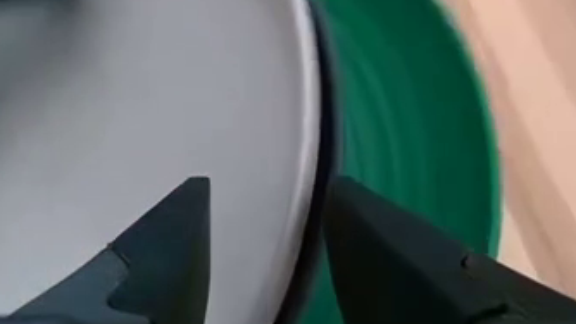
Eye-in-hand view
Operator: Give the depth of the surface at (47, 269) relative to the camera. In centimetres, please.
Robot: 15.7 centimetres
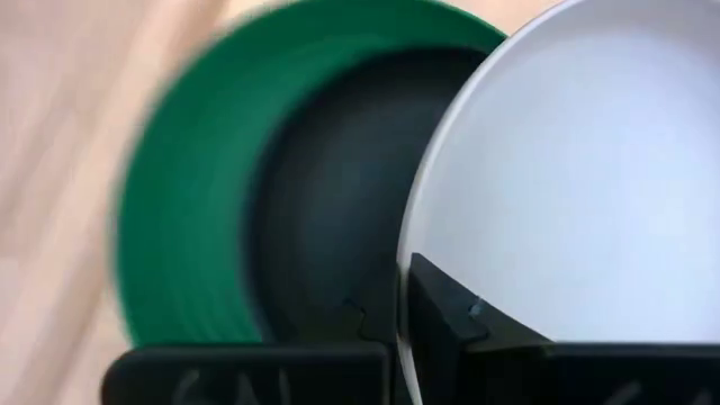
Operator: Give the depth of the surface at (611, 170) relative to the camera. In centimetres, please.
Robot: 12.9 centimetres
